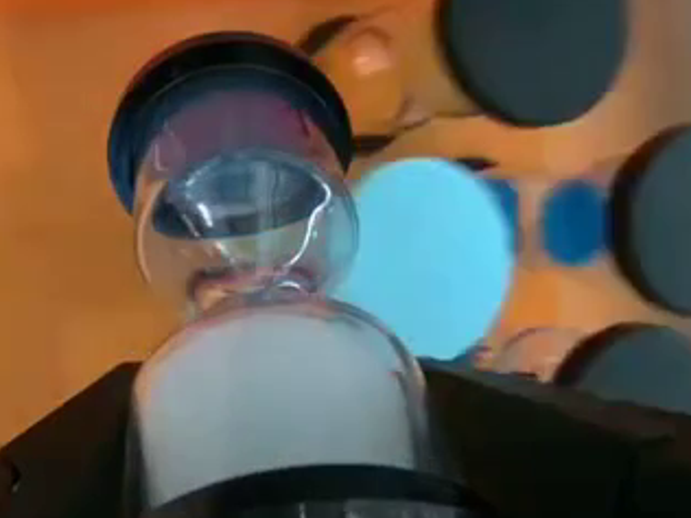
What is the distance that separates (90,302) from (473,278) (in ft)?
0.405

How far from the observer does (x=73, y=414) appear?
0.261 feet

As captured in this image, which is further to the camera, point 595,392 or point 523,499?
point 595,392

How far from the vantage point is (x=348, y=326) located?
89mm

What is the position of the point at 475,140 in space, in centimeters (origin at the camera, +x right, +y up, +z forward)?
(4.6, 4.3, 27.6)

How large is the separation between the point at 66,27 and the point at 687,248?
0.179 m

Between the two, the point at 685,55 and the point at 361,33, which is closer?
the point at 361,33

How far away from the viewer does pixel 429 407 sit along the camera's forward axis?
0.091 meters

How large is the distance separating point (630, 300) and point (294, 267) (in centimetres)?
10.9

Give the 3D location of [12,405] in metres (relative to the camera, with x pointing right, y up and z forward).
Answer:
(-0.105, -0.046, 0.210)

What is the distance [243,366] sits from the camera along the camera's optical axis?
0.081 m

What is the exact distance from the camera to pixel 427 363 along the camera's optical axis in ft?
0.330

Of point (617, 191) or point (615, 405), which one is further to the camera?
point (617, 191)

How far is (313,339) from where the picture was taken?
0.085 meters

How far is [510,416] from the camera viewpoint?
8.1cm

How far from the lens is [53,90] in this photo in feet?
0.684

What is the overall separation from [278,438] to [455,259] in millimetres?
90
